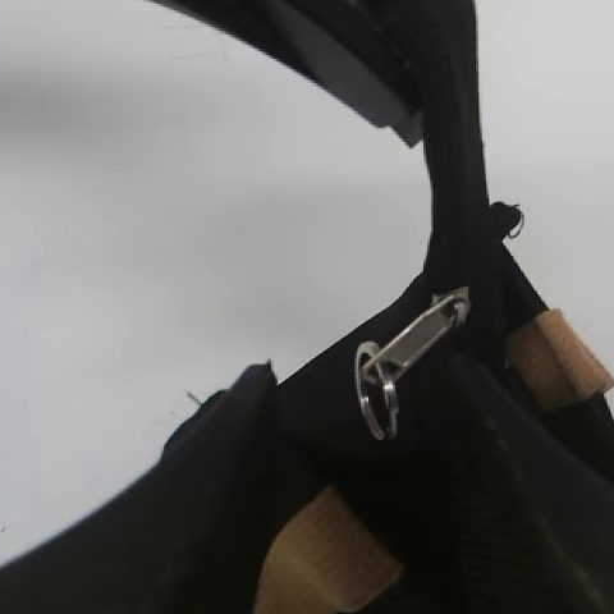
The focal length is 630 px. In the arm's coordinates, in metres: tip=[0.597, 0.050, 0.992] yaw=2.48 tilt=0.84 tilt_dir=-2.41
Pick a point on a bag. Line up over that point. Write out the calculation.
Bag: pixel (370, 521)
Spot straight below the gripper: (333, 444)
Error right in the picture ≈ 0.009 m
Error up in the picture ≈ -0.017 m
Picture right, in the arm's axes = (cos(yaw), sin(yaw)) = (cos(2.48), sin(2.48)) = (-0.789, 0.614)
Picture up, in the arm's axes = (-sin(yaw), cos(yaw)) = (-0.614, -0.789)
Move = error right * picture right + error up * picture up = 0.009 * (-0.789, 0.614) + (-0.017) * (-0.614, -0.789) = (0.003, 0.019) m
New position = tip + move = (0.597, 0.050) + (0.003, 0.019) = (0.600, 0.069) m
Length of the move = sqrt(0.003^2 + 0.019^2) = 0.019 m
Lined up before moving (within 0.02 m)? 0.019 < 0.02, so yes
